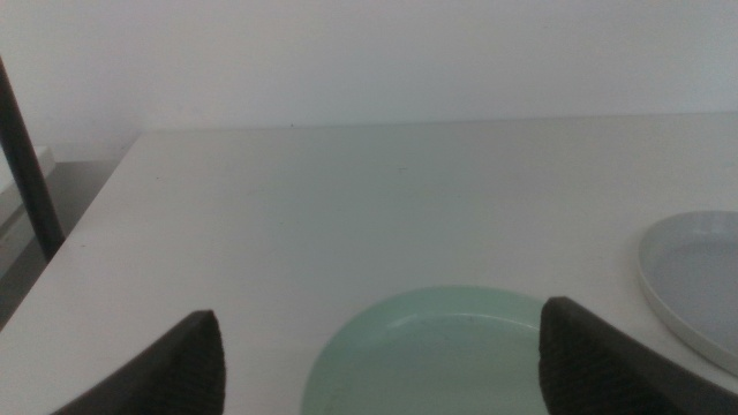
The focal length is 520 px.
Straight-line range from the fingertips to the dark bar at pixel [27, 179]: 40.6 cm.
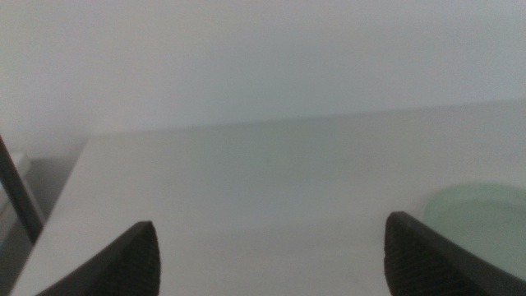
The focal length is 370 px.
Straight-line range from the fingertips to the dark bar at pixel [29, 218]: 45.0 cm.
